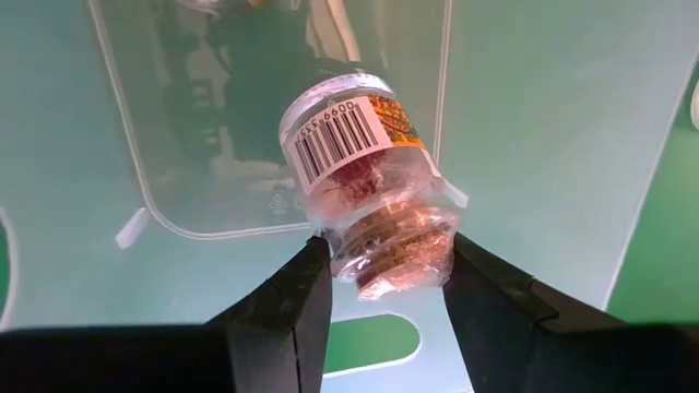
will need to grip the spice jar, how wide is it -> The spice jar: about 3.8cm.
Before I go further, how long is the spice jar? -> About 6.3cm, I think.
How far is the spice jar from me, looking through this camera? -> About 8.9cm from the camera.
